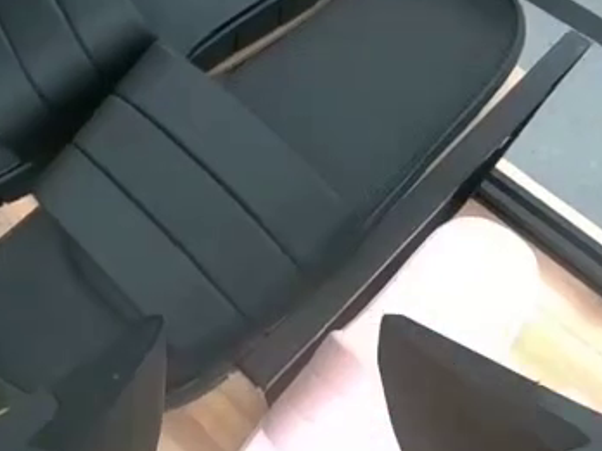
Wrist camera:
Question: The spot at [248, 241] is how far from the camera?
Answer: 19.4 cm

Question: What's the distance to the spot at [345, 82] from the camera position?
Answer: 24.5 cm

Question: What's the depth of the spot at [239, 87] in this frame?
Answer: 24.3 cm

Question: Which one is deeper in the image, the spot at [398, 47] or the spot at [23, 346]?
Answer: the spot at [398, 47]

